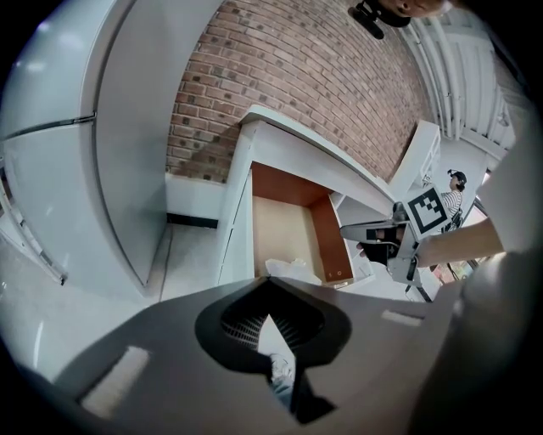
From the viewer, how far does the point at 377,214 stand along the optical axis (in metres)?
0.630

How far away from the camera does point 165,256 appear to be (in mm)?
606

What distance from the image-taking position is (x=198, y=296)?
6.8 centimetres

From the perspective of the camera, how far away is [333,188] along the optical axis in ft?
1.138

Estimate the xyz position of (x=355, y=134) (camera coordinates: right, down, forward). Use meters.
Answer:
(0.701, -0.657, 0.818)

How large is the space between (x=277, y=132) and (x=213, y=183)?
65.1cm

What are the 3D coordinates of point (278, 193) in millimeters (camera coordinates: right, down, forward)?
(31, -70, 395)

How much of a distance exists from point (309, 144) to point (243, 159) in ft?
0.506

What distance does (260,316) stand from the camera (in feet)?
0.305

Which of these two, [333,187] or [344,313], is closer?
[344,313]

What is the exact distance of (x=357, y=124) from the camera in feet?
2.508

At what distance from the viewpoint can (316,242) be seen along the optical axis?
0.425 m

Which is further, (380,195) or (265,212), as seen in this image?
(380,195)

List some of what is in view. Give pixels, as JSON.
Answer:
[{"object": "brick wall", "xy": [297, 77]}]

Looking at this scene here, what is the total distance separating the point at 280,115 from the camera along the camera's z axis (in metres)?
0.159

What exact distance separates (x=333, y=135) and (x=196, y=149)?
3.050 feet

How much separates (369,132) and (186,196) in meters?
1.540

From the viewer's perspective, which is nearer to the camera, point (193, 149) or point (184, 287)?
point (184, 287)
